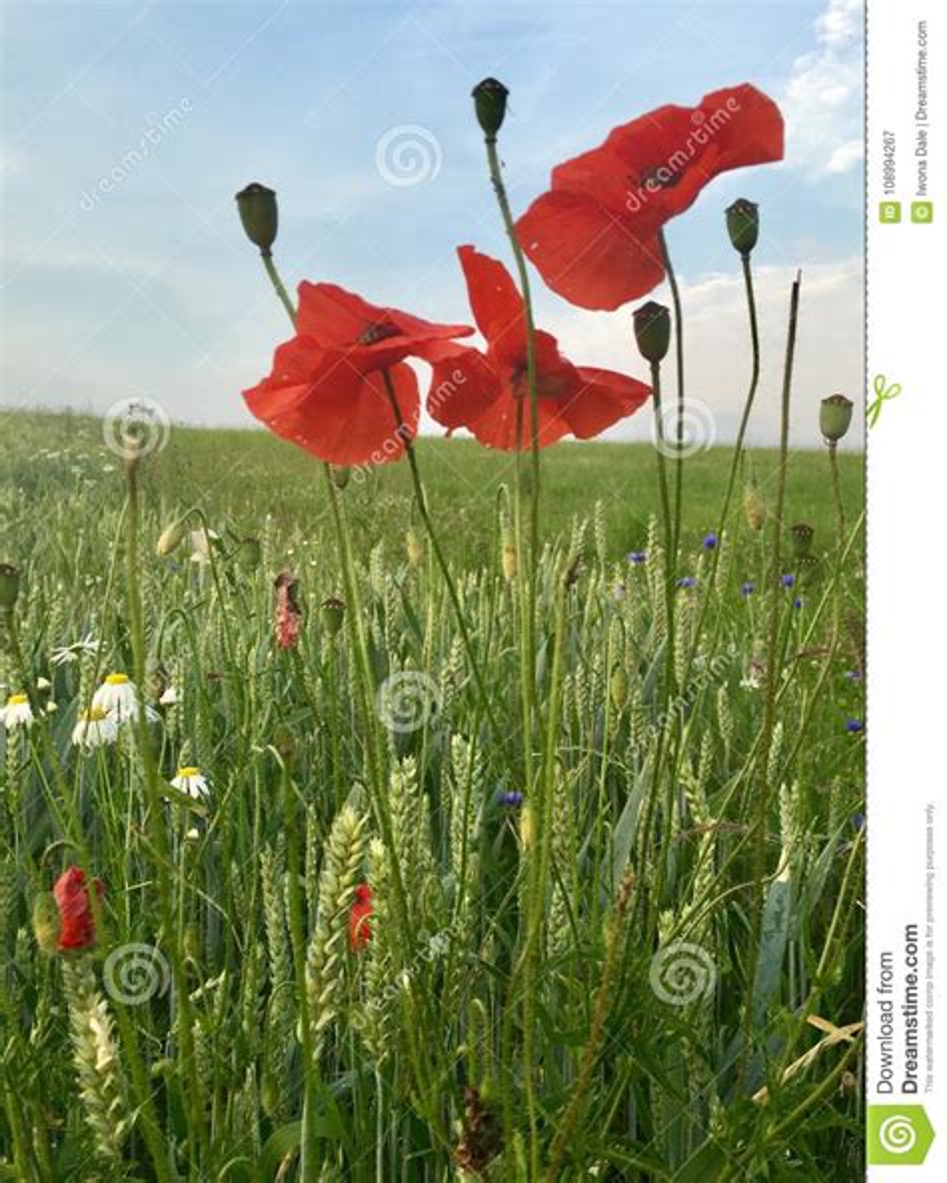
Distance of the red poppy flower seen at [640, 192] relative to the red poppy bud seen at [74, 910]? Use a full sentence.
Taking depth into account, the red poppy bud seen at [74, 910] and the red poppy flower seen at [640, 192] are 0.243 m apart.
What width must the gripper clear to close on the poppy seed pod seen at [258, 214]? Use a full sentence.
The real-world width of the poppy seed pod seen at [258, 214] is close to 0.009 m.
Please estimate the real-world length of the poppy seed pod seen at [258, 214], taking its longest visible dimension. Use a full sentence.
Tip to tip, the poppy seed pod seen at [258, 214] measures about 0.018 m.
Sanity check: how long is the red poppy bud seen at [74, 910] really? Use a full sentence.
The true length of the red poppy bud seen at [74, 910], not its pixel size, is 0.022 m.
